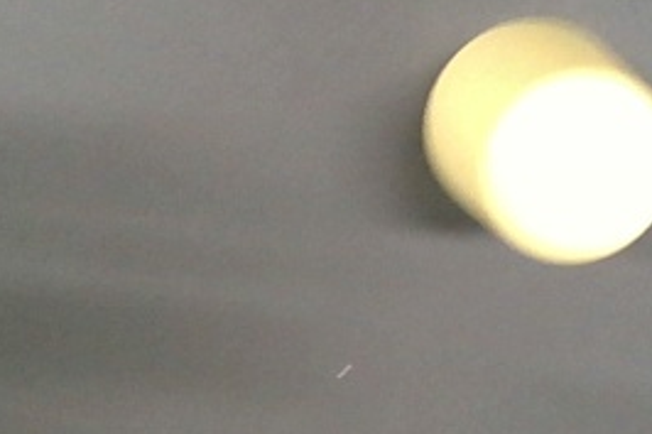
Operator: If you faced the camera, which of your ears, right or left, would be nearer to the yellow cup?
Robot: Left
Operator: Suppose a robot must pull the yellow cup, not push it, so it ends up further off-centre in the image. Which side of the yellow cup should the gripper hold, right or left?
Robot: Right
